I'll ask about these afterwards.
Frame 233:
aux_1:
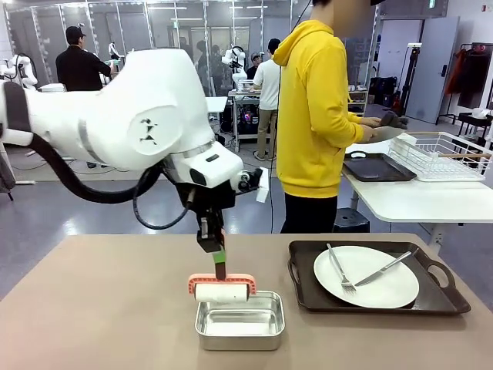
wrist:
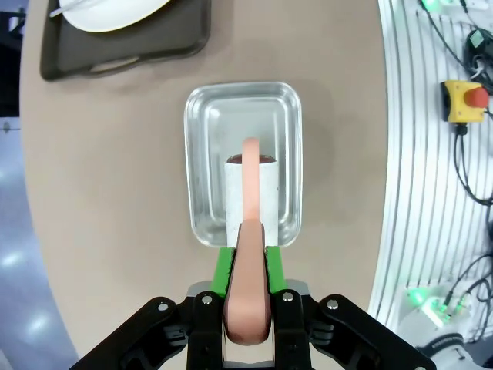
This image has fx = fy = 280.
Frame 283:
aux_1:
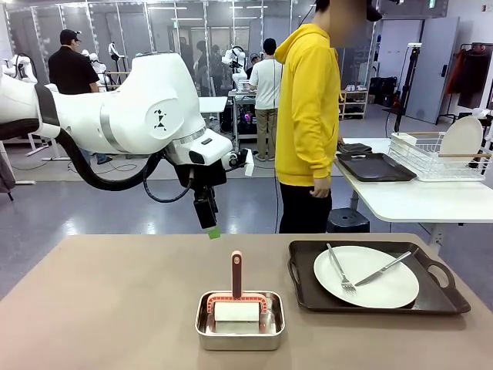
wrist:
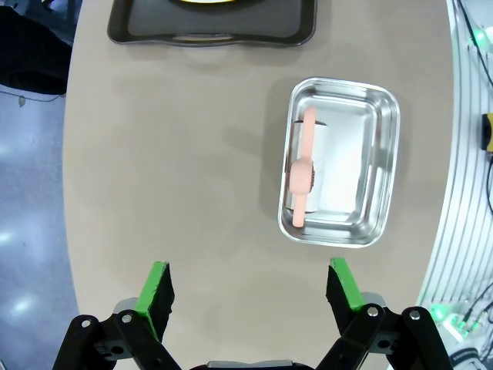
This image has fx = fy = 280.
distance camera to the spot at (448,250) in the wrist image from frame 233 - 50 centimeters
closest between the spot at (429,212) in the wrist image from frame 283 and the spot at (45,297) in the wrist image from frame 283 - the spot at (429,212) in the wrist image from frame 283
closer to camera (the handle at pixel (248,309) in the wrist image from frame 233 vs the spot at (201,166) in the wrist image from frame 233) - the handle at pixel (248,309) in the wrist image from frame 233
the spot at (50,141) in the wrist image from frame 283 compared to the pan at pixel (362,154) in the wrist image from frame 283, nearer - the pan at pixel (362,154) in the wrist image from frame 283
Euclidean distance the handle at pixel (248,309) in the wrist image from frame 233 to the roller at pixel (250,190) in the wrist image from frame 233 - 9 centimeters
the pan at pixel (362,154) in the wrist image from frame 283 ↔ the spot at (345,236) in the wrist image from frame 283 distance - 11 centimeters
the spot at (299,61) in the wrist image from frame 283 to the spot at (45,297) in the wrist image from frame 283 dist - 215 centimeters
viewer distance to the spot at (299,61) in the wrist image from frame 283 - 33 centimeters
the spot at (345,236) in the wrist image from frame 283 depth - 32 centimeters
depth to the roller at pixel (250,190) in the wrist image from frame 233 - 18 centimeters
